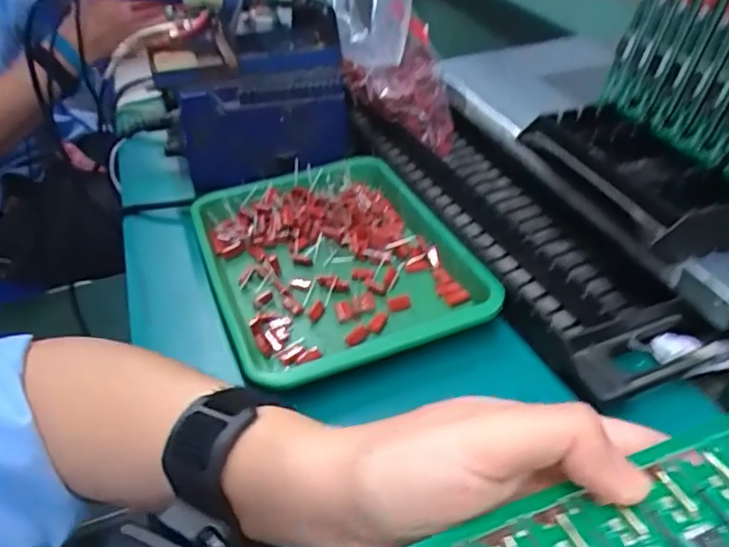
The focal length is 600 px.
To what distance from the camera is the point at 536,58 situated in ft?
1.958

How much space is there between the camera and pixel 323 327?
389 mm

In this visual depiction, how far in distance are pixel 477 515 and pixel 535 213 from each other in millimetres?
342

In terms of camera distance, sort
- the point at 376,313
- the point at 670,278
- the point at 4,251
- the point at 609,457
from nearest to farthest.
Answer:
1. the point at 609,457
2. the point at 670,278
3. the point at 376,313
4. the point at 4,251

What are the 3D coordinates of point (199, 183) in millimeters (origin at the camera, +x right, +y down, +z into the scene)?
(-151, -83, 544)

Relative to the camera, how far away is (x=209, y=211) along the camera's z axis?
1.555ft

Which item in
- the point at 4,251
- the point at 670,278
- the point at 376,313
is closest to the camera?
the point at 670,278

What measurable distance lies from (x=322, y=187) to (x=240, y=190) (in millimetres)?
67

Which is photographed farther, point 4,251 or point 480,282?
point 4,251

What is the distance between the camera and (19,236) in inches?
34.46

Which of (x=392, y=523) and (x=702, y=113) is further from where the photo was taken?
(x=702, y=113)

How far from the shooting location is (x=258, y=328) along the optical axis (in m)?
0.374

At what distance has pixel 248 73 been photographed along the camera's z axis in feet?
1.635

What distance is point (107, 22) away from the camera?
0.772 m

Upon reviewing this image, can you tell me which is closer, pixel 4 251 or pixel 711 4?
pixel 711 4

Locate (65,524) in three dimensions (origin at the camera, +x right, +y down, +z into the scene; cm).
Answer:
(-14.3, 12.0, 28.2)

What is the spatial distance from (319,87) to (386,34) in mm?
70

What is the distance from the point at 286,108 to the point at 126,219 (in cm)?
16.6

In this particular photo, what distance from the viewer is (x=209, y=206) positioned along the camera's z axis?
474 millimetres

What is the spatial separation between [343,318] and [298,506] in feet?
0.676

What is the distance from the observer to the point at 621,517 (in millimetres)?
171

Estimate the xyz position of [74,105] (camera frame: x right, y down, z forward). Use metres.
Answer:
(-0.466, -0.270, 0.947)

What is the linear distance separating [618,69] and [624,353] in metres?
0.207
